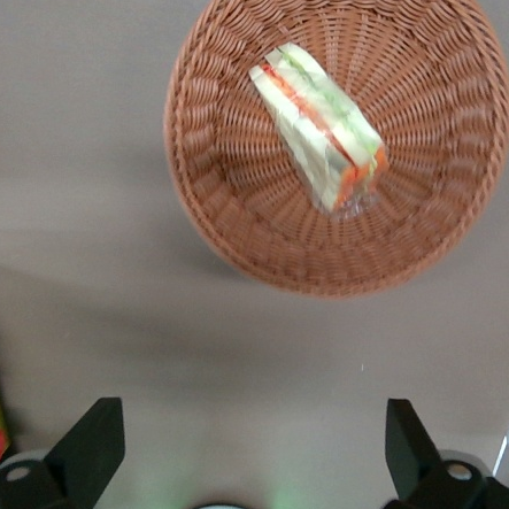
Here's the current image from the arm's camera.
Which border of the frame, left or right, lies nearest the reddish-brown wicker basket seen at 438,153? right
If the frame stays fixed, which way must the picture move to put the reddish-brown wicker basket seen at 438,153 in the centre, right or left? left
